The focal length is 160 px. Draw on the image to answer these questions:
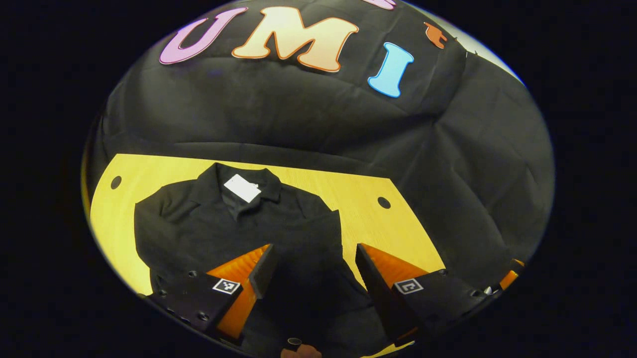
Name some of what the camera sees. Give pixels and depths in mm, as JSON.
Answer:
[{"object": "black garment", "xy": [224, 233], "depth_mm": 217}]

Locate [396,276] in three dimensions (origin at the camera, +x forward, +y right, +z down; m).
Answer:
(0.075, 0.050, 0.070)

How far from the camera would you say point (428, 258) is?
0.33m

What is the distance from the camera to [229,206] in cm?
26.6

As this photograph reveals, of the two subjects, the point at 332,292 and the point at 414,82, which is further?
the point at 414,82

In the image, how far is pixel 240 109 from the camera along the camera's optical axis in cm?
41.3

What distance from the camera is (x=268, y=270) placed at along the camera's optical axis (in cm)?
11.1

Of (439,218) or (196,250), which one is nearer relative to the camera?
(196,250)

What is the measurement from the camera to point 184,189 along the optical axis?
0.24 m

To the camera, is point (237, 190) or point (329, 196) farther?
point (329, 196)

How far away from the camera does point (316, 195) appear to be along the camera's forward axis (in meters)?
0.38

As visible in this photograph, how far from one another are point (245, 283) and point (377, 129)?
2.168ft

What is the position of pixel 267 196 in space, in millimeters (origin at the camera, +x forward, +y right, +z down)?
(317, -106, 38)

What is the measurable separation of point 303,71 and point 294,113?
0.534ft

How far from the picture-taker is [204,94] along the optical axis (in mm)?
324

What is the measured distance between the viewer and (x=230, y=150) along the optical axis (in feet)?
1.69

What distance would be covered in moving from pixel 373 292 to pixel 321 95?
541 mm

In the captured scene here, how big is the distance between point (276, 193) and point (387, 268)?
286mm
